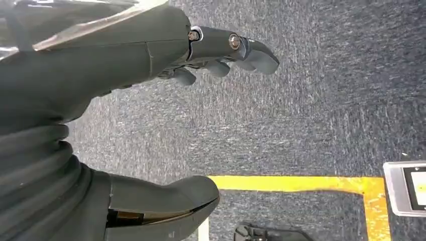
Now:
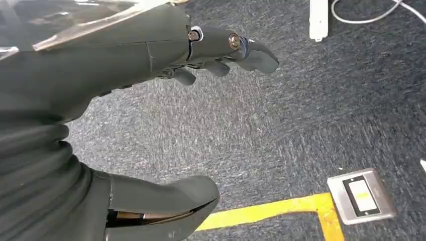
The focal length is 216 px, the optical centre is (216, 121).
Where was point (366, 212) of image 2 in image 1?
[425, 207]
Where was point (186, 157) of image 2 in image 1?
[225, 117]
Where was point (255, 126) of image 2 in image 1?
[307, 92]
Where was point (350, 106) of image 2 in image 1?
out of view
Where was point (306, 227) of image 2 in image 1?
[347, 207]
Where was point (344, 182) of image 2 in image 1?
[405, 169]
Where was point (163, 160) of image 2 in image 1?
[202, 116]
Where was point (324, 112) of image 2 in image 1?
[398, 84]
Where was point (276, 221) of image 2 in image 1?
[313, 195]
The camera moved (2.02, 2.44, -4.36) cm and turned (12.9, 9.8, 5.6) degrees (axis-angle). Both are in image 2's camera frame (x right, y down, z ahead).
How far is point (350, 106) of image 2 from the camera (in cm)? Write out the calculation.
Match in image 1: out of view, so can't triangulate
Depth ≈ 60.3 cm
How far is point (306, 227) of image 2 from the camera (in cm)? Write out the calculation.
Match in image 1: (347, 207)
Lens distortion: small
Corrected for the turn = (347, 207) rotated by (-12.9, -9.8, -5.6) degrees = (322, 246)
Disparity in y = 246 - 227 = 19 px
Pixels from centre = 246 - 121 = 125 px
Depth = (focal length · move down - pixels from centre · move ahead) / disparity = (216 · 2.44 - 125 · (-4.36)) / 19 = (527.04 - (-545)) / 19 = 1072.04 / 19 = 56.4 cm
